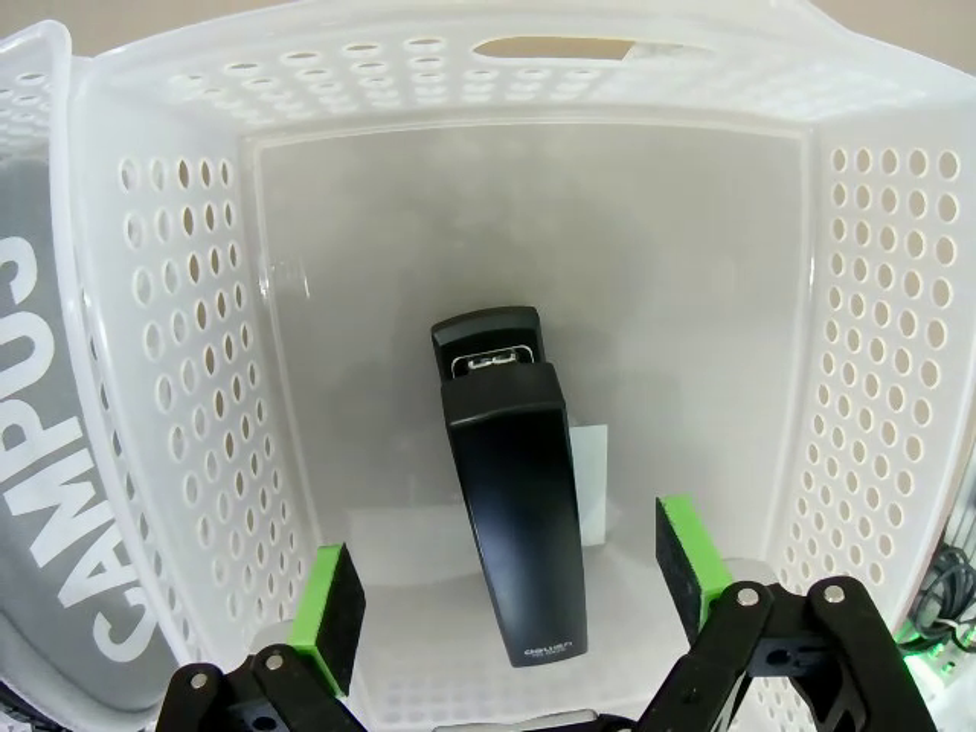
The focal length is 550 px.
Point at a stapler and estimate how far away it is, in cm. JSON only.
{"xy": [511, 511], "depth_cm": 14.4}
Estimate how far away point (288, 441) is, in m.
0.175
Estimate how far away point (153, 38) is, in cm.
7.6
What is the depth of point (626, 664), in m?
0.229
